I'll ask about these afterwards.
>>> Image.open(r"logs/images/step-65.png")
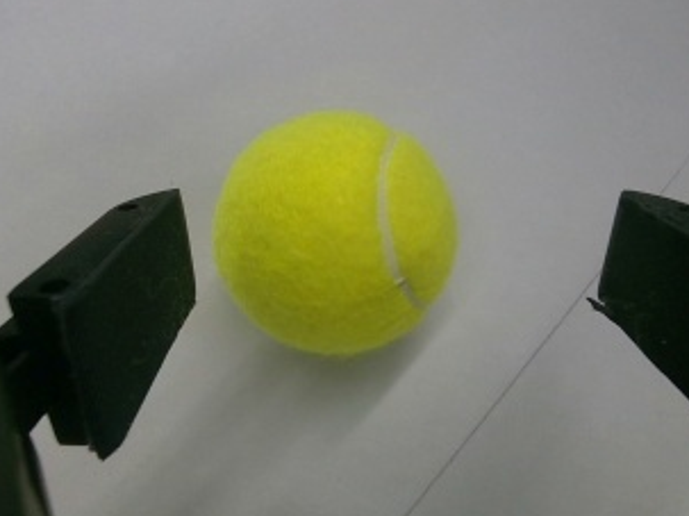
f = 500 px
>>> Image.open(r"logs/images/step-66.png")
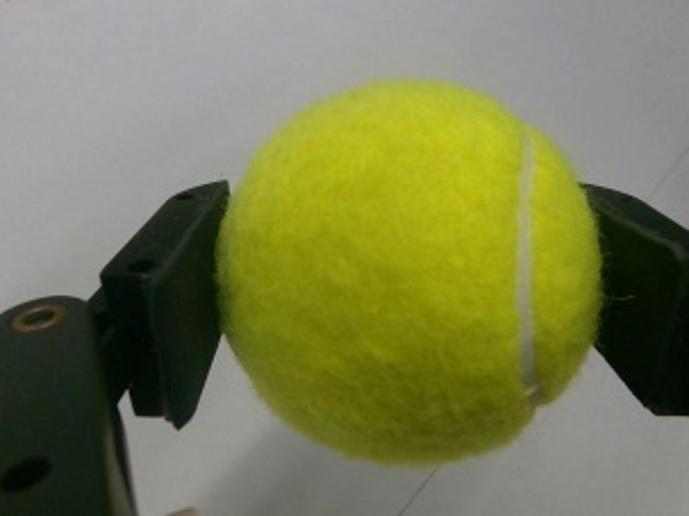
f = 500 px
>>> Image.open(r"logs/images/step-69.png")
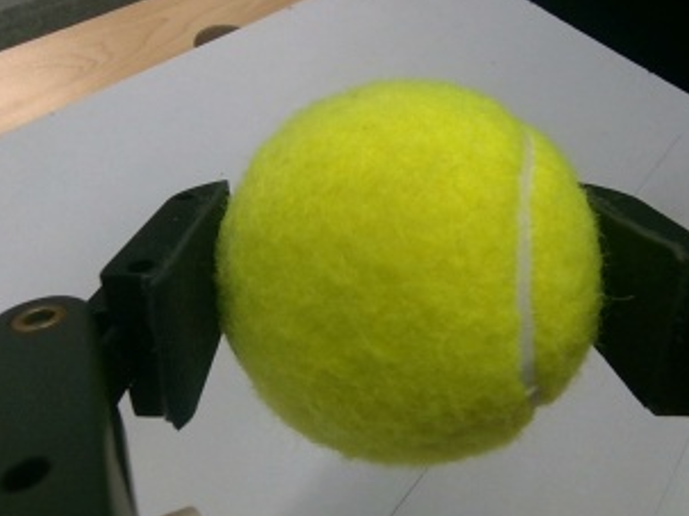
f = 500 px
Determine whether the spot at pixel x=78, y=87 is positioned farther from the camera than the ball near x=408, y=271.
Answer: yes
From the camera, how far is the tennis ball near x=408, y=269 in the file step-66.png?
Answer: 71 mm
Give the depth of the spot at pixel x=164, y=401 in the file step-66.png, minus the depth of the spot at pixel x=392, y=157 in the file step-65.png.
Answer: -33 mm
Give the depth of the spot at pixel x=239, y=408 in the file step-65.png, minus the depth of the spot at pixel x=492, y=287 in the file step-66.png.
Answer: 76 mm
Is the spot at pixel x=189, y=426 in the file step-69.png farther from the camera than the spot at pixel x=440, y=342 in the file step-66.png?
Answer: yes
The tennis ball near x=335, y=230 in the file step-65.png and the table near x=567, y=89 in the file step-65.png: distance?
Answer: 164 mm
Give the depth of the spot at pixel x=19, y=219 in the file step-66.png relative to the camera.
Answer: 195 mm
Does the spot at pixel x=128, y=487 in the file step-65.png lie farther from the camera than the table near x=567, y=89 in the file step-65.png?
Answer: no
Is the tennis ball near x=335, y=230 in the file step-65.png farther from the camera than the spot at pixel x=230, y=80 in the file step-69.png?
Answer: no
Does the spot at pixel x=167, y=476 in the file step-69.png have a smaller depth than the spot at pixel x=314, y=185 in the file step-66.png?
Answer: no
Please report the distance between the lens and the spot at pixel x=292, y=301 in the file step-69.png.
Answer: 79 mm
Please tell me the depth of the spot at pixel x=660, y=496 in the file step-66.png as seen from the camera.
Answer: 181 mm
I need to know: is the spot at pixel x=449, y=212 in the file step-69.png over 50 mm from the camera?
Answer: yes
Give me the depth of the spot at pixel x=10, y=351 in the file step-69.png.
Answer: 68 mm
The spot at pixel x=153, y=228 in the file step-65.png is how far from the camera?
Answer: 86 mm
